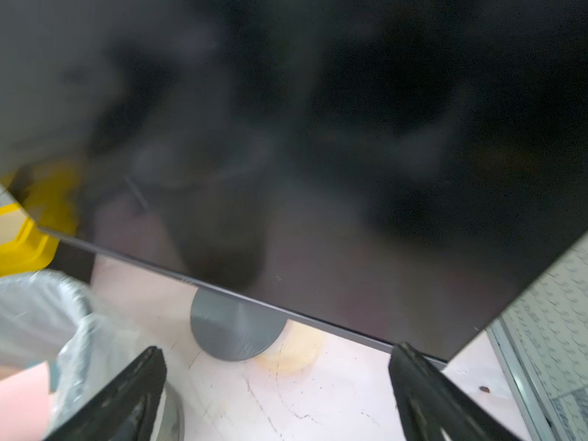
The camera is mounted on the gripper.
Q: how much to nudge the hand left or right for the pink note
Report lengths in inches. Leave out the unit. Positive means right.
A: -9.8
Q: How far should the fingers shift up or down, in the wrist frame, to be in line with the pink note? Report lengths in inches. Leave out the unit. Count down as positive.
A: +7.0
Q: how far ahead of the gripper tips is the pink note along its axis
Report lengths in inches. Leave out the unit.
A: 2.6
